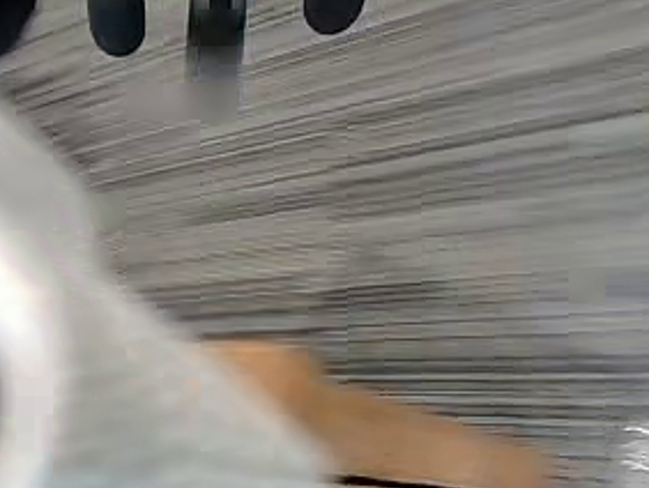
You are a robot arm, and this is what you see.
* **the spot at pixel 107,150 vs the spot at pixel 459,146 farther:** spot at pixel 107,150
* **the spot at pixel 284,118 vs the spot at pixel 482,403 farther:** spot at pixel 284,118
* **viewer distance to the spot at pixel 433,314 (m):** 0.756
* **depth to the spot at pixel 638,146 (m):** 0.709
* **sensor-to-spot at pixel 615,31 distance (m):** 0.737
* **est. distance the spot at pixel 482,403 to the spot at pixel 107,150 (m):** 0.631
